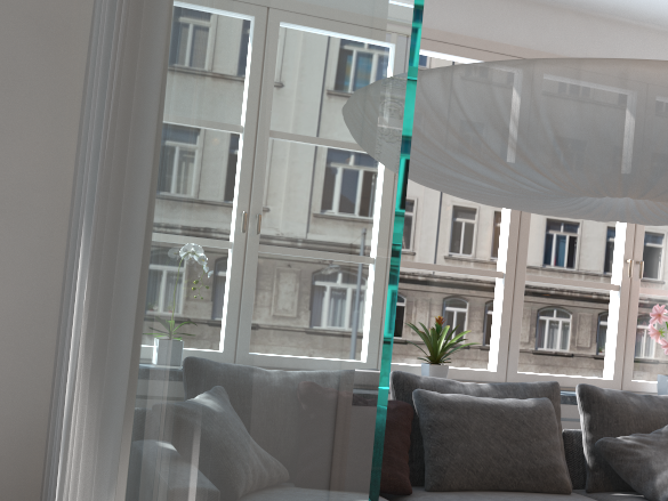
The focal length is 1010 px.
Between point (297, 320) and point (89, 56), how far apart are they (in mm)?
2517

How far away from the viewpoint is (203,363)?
5.01ft

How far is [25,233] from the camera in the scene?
3.47 m

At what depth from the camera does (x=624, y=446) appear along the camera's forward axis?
4.29 metres

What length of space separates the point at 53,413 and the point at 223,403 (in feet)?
5.76

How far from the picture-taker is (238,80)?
1.50 meters

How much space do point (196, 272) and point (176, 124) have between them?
0.51m

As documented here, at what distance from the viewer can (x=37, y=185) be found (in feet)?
11.4

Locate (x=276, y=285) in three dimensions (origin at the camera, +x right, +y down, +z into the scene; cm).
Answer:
(-6, 4, 115)

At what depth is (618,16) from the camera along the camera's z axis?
5.26 m

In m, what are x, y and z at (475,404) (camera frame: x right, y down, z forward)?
(0.59, 0.64, 4.16)

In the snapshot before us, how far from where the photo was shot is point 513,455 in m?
4.08

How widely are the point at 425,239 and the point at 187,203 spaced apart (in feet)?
176

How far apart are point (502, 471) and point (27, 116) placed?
7.35 feet

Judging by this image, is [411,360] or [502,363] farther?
[411,360]

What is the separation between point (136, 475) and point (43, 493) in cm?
97

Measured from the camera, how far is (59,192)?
3510mm

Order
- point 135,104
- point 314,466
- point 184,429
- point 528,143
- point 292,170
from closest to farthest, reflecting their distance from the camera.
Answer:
point 314,466, point 292,170, point 184,429, point 135,104, point 528,143

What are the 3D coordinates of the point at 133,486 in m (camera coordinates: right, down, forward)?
(-0.42, 0.50, 2.16)

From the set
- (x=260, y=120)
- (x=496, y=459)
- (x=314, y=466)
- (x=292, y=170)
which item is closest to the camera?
(x=314, y=466)

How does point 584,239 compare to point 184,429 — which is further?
point 584,239

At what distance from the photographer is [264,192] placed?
1258 mm

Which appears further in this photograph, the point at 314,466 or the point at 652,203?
the point at 652,203
